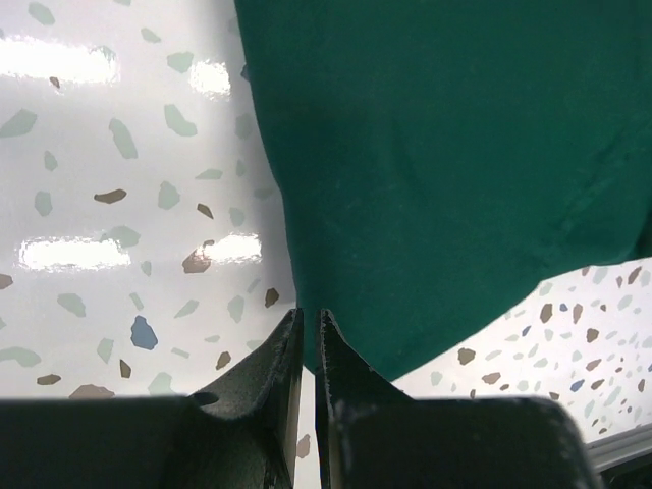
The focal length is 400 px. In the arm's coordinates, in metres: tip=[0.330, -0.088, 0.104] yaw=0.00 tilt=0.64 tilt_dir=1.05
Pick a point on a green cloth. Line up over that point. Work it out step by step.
Green cloth: pixel (458, 145)
Where the gripper would land: (262, 248)
Gap right in the image ~ 0.107 m
Gap up in the image ~ 0.058 m
Image right, in the arm's axes = (cos(yaw), sin(yaw)) = (cos(0.00), sin(0.00)) = (1.000, 0.000)
Image up, in the arm's axes = (-sin(yaw), cos(yaw)) = (0.000, 1.000)
Move = gap right * image right + gap up * image up = 0.107 * (1.000, 0.000) + 0.058 * (0.000, 1.000) = (0.107, 0.058) m
New position = tip + move = (0.330, -0.088) + (0.107, 0.058) = (0.437, -0.030) m
Length of the move = sqrt(0.107**2 + 0.058**2) = 0.122 m
Lined up to begin with (within 0.02 m)? 0.122 >= 0.02, so no
